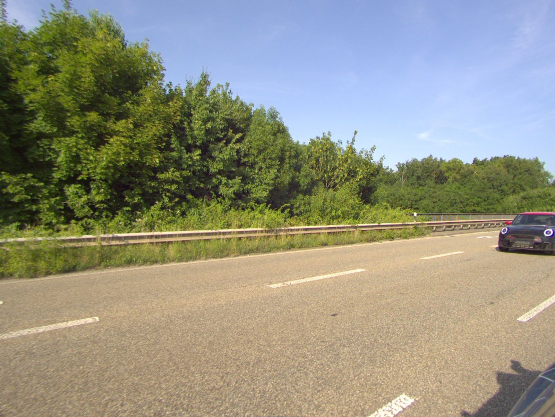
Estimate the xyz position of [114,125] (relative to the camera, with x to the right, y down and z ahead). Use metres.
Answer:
(-5.14, -2.53, 10.80)

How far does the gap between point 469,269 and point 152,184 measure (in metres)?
9.59

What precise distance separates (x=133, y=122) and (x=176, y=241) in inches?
196

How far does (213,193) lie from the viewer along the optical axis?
48.6ft

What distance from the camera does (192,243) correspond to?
1029 cm

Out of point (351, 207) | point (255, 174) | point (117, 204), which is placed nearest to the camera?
point (117, 204)

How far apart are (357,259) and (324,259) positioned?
0.91 m

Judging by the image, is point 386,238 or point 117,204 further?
point 386,238

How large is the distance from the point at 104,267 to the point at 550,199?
252ft

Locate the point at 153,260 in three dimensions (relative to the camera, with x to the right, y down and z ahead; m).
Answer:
(-3.21, 1.28, 8.88)

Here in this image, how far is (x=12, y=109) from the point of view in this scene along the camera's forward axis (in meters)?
10.6

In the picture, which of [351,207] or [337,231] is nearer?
[337,231]

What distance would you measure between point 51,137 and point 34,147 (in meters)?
0.67

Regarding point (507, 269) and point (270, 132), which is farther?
point (270, 132)

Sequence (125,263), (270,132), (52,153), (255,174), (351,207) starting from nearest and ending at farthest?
(125,263), (52,153), (255,174), (270,132), (351,207)

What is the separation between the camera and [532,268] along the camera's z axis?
855 centimetres

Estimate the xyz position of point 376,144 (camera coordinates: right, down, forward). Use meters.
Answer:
(6.72, -4.23, 23.55)

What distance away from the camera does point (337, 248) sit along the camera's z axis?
1227 cm

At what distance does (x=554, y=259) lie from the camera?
10.3 meters

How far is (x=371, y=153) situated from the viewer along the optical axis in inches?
936

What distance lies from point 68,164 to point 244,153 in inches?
309

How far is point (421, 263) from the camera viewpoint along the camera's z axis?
9239mm

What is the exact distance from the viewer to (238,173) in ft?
48.8
